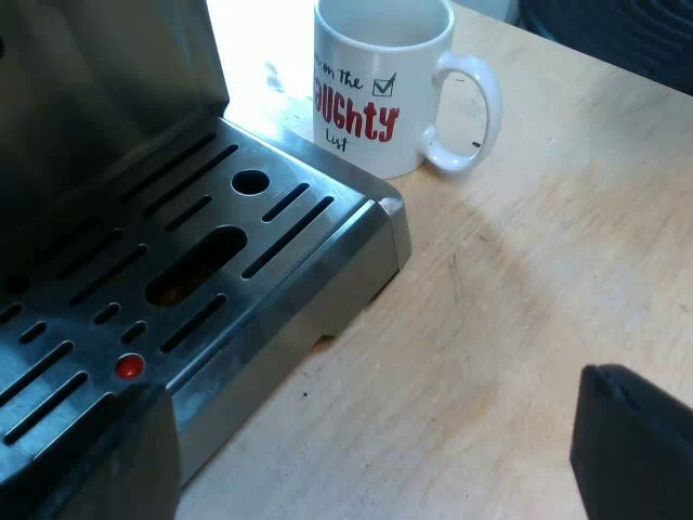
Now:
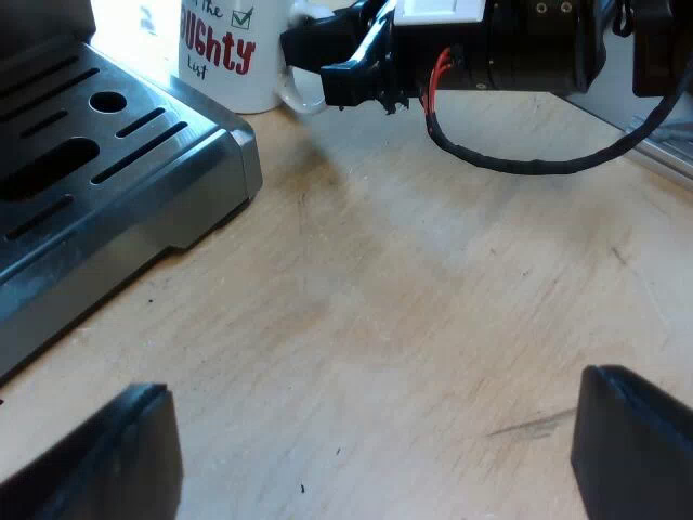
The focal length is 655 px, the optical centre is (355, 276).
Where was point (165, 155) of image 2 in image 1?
[314, 237]
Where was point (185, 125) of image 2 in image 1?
[332, 199]
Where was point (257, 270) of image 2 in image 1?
[413, 350]
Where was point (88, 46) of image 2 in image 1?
[224, 120]
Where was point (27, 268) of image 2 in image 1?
[185, 384]
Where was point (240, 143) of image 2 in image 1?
[390, 213]
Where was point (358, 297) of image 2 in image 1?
[532, 376]
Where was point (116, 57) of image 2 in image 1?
[253, 130]
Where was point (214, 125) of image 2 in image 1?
[362, 196]
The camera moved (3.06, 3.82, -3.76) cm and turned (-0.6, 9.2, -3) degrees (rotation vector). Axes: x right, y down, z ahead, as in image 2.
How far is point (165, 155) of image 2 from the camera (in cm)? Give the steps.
Same point in image 1: (314, 237)
Lens distortion: small
Without the rotation = (314, 237) rotated by (0.6, -9.2, 3) degrees = (209, 224)
Parallax in y = 224 - 155 = 69 px
Pixels from centre = 224 - 276 = -52 px
Depth = (focal length · move down - pixels from centre · move ahead) / parallax = (655 · 3.82 - (-52) · (-3.76)) / 69 = (2502.1 - 195.52) / 69 = 2306.58 / 69 = 33.4 cm
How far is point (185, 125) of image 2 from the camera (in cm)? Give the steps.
Same point in image 1: (332, 199)
Lens distortion: small
Without the rotation = (332, 199) rotated by (0.6, -9.2, 3) degrees = (229, 187)
Parallax in y = 187 - 125 = 62 px
Pixels from centre = 187 - 276 = -89 px
Depth = (focal length · move down - pixels from centre · move ahead) / parallax = (655 · 3.82 - (-89) · (-3.76)) / 62 = (2502.1 - 334.64) / 62 = 2167.46 / 62 = 35.0 cm
